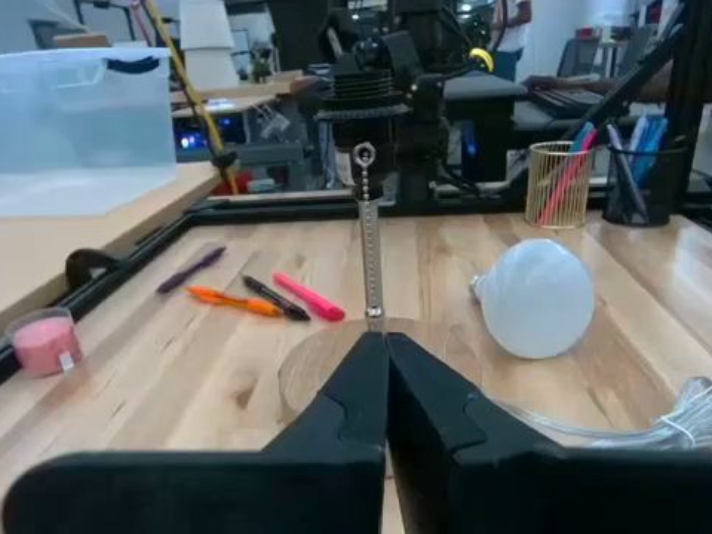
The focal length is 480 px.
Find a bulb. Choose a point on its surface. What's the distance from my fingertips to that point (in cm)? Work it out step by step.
Where the fingertips would meet: at (391, 355), depth ~ 11.0 cm
Bulb: at (531, 291), depth ~ 35.6 cm
Forward = object depth - fingertip depth = 35.6 - 11.0 = 24.6 cm
Right of the fingertips ~ 12.7 cm
Down from the fingertips ~ -0.4 cm
Straight-line distance = sqrt(forward**2 + right**2 + down**2) = sqrt(24.6**2 + 12.7**2 + (-0.4)**2) = 27.7 cm
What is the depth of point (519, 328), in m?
0.366
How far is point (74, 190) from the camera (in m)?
0.829
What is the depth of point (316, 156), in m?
2.542
